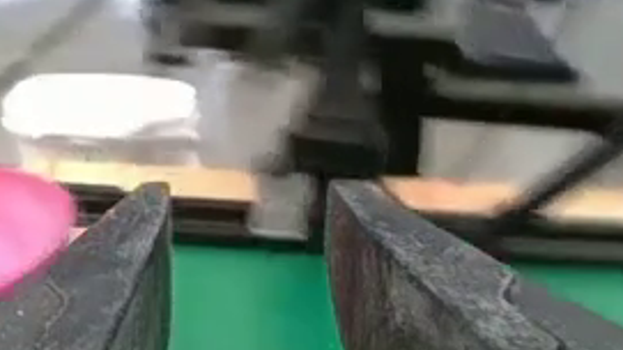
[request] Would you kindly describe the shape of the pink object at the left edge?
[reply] The part in view has a rounded, curved outline.
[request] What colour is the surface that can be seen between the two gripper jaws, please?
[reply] Green
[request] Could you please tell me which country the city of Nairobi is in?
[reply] Nairobi is in Kenya.
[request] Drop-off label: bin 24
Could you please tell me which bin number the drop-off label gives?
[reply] The label gives bin 24.
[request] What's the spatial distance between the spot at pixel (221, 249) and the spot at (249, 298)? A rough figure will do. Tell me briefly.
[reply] ~3 inches
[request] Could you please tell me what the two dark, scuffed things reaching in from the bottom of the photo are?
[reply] Gripper fingers
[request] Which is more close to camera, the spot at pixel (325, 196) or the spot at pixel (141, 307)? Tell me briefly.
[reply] That would be the spot at pixel (141, 307).
